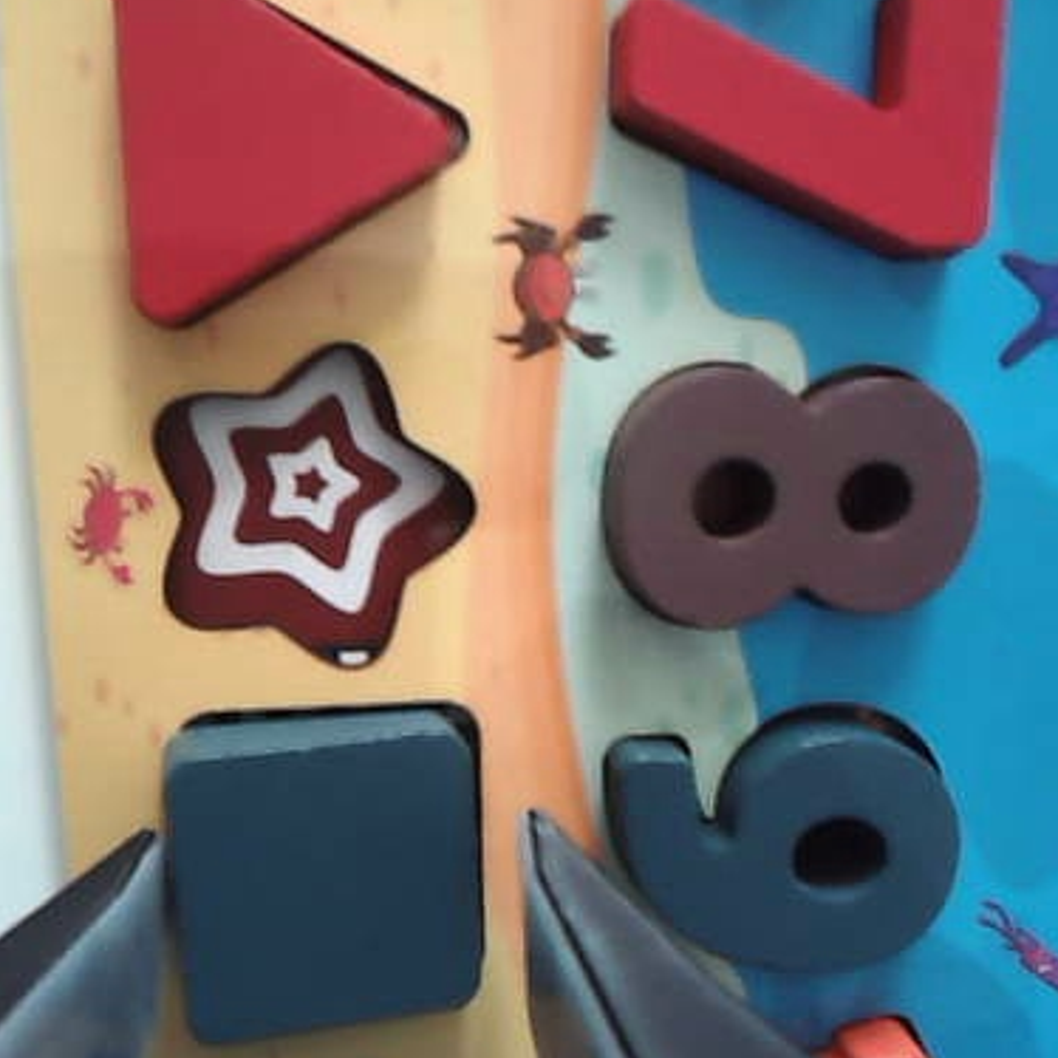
Reading the picture as a north-up map, is the cube at pixel (326,869) further north than the star cut-out?
Options: yes | no
no
Suppose the photo is turned upside down. Does the cube at pixel (326,869) end up nearer the top than the star cut-out?
Options: yes | no
yes
Which half, bottom or top, does the cube at pixel (326,869) occupy after the frame is given a three-quarter turn anticlockwise?
Options: top | bottom
top
